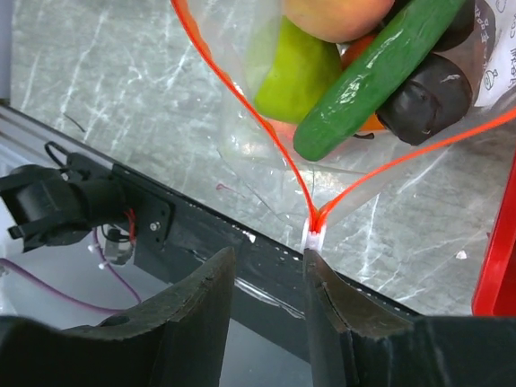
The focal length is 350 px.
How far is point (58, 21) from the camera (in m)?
0.477
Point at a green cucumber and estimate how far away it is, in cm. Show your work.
Location: (380, 76)
Opposite edges: (359, 56), (395, 89)
Apparent size = √((395 − 359)² + (89 − 56)²) = 49 px
Real size ≈ 2.6 cm
Distance from the camera = focal length × real size ÷ apparent size = 350 × 2.6 ÷ 49 = 18.6 cm
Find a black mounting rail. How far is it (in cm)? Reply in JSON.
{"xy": [201, 238], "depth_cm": 44.7}
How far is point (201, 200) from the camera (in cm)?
43.9
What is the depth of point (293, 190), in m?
0.380
